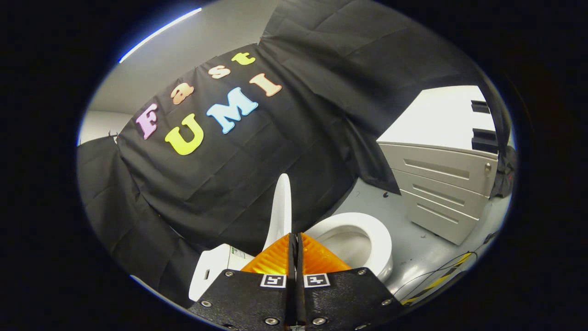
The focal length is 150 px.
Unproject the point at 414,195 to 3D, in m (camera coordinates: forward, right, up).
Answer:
(0.426, 0.418, -0.098)

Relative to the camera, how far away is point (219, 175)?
98.8 cm

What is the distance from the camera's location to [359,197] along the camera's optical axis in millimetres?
1089

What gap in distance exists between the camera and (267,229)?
1.078 metres

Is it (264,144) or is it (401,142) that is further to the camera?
(264,144)

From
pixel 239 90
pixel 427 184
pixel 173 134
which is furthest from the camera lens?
pixel 239 90

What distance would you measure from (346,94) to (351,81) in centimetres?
12.2

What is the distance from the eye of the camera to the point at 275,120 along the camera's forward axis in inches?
44.41

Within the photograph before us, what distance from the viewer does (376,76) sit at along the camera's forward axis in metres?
0.644

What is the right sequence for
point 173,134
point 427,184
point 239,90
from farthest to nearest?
1. point 239,90
2. point 173,134
3. point 427,184

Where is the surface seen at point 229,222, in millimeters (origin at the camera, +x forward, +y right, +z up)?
(981, -523, -439)

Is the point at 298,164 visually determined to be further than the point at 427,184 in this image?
Yes

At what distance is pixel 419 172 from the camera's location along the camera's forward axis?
332 mm

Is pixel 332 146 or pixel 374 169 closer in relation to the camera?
pixel 374 169

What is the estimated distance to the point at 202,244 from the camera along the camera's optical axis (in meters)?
0.848

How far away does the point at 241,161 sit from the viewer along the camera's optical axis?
3.432 ft

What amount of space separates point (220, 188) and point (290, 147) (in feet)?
2.114

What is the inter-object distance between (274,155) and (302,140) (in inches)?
10.48

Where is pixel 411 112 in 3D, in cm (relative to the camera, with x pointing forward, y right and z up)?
(39.5, 40.9, 24.6)

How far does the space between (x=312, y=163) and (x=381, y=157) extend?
548 millimetres

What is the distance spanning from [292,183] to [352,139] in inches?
25.23

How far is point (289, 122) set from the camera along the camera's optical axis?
3.770ft

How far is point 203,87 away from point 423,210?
175.5 cm
